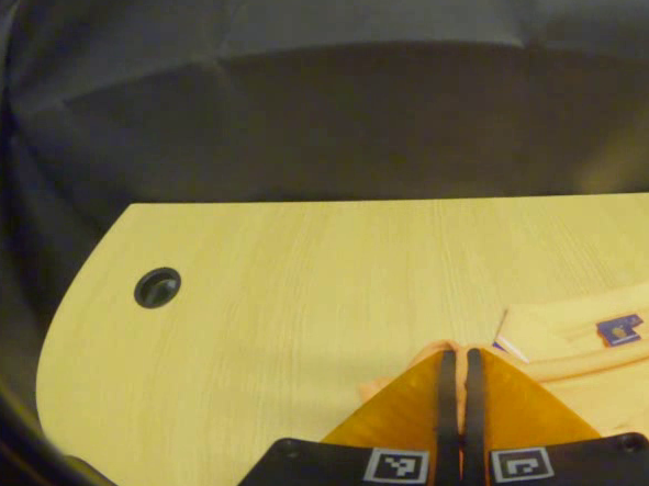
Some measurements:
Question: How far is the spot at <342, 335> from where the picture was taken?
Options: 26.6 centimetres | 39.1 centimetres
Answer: 26.6 centimetres

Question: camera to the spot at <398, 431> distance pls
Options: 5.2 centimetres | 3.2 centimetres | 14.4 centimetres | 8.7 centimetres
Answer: 8.7 centimetres

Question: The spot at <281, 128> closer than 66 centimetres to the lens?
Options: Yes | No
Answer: Yes

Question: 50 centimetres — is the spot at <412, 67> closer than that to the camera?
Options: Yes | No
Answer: Yes

